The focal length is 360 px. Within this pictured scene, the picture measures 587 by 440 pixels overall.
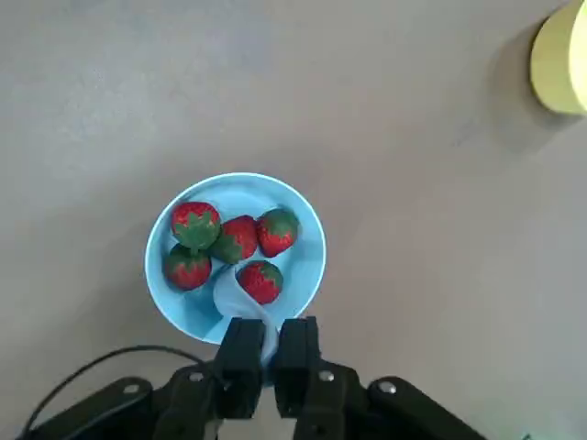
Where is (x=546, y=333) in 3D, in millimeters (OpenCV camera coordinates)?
(312, 137, 439)

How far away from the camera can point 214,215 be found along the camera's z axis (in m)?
0.234

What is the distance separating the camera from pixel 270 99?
0.879ft

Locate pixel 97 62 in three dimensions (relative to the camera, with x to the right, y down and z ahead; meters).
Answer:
(-0.127, -0.103, 0.226)

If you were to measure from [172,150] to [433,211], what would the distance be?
0.789 feet

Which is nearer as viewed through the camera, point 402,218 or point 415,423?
point 415,423

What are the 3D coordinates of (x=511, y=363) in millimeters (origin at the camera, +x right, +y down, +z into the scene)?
(261, 170, 427)

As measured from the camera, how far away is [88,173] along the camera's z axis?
0.773 feet

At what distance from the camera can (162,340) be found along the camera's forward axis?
0.274m

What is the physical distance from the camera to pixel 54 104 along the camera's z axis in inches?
8.74

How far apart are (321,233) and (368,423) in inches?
6.24

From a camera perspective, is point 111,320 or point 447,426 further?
point 111,320

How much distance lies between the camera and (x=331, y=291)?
31.8 centimetres

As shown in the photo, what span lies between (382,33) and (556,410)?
20.99 inches

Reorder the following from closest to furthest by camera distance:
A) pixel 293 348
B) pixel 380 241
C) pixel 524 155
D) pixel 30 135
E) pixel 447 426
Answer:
pixel 447 426 → pixel 293 348 → pixel 30 135 → pixel 380 241 → pixel 524 155

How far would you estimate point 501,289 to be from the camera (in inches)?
15.55

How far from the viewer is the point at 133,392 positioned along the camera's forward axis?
0.306 feet

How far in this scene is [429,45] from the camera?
306 millimetres

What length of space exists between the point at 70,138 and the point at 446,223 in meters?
0.323

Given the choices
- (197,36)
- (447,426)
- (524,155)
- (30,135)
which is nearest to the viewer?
(447,426)

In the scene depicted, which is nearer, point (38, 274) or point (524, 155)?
point (38, 274)

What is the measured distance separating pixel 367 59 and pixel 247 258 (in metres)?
0.188

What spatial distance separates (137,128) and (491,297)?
38.7cm
